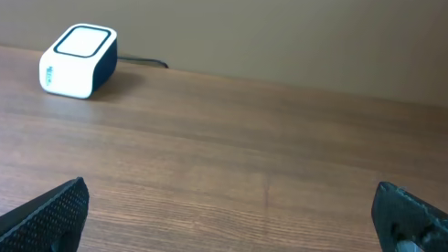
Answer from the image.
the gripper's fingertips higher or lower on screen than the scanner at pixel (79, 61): lower
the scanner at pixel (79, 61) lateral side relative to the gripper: left
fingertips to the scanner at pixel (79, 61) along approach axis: 362 millimetres
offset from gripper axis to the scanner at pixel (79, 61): 239 millimetres to the left and 85 millimetres down
